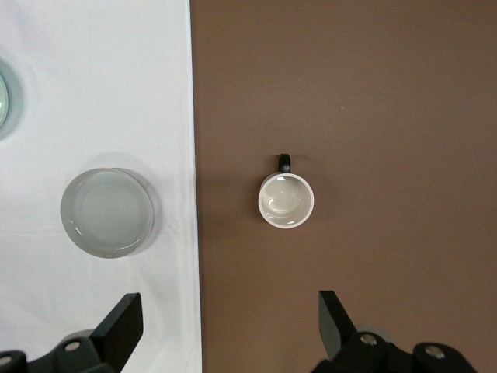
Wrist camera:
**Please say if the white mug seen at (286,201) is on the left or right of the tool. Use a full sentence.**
In this image, the white mug seen at (286,201) sits on the gripper's right.

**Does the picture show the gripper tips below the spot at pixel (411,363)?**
No.

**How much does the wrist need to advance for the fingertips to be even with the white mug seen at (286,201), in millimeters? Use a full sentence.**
The approach-axis offset between the TCP and the white mug seen at (286,201) is 424 millimeters.

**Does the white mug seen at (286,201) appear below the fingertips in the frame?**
No.

